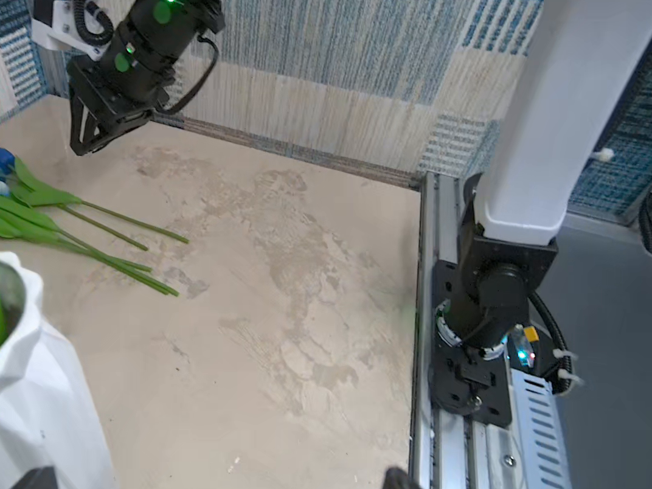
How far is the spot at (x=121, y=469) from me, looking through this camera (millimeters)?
The spot at (x=121, y=469) sits about 312 millimeters away.

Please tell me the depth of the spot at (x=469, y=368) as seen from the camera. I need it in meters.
It's 0.469 meters away.

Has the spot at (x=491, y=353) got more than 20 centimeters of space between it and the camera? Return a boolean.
true

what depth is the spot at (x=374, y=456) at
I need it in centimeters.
The depth is 39.0 centimeters.

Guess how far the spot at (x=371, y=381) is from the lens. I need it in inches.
Estimated at 17.5 inches.

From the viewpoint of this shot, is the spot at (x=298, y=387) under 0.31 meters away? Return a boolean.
false

